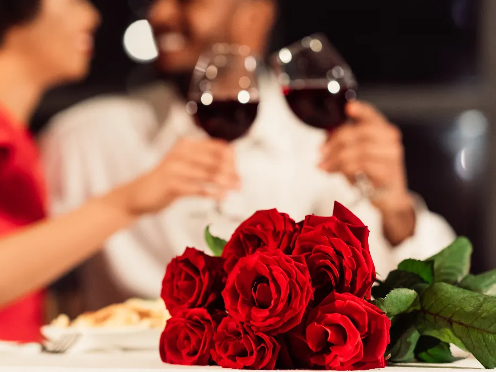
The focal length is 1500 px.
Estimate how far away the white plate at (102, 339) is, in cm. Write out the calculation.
Edge pixels: (43, 335), (159, 337)
True size ≈ 12.6 cm
Apparent size = √((159 − 43)² + (337 − 335)²) = 116 px
Depth = focal length × true size / apparent size = 1500 × 12.6 / 116 = 162.9 cm
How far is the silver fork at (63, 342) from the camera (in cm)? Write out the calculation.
Edge pixels: (42, 352), (81, 334)
True size ≈ 4.7 cm
Apparent size = √((81 − 42)² + (352 − 334)²) = 43 px
Depth = focal length × true size / apparent size = 1500 × 4.7 / 43 = 164.0 cm
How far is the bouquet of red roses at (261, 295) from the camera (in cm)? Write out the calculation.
Edge pixels: (160, 334), (389, 334)
True size ≈ 21.4 cm
Apparent size = 389 − 160 = 229 px
Depth = focal length × true size / apparent size = 1500 × 21.4 / 229 = 140.2 cm
